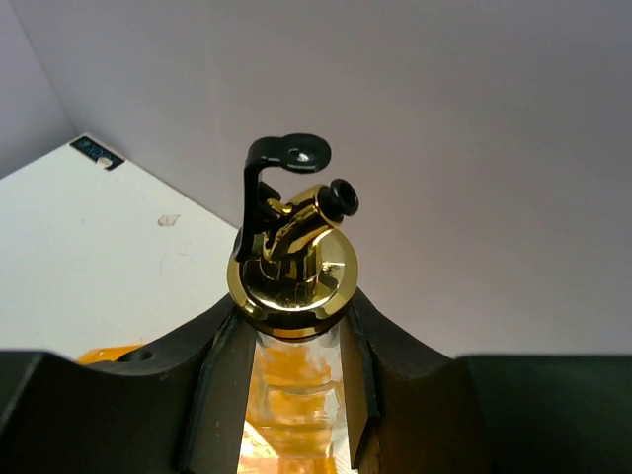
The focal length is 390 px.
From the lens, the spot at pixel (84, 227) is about 56 centimeters away.
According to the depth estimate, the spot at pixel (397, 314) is 48 centimeters from the camera.
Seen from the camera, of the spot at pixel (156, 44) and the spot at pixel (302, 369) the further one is the spot at pixel (156, 44).
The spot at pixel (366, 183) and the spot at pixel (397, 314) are 19 centimeters apart.
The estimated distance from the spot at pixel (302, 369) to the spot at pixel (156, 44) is 43 centimeters.
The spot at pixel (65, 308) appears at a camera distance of 48 centimeters.
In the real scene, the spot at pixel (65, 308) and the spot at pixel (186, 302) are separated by 15 centimeters, point to point.
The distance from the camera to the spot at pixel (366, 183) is 37 centimeters.
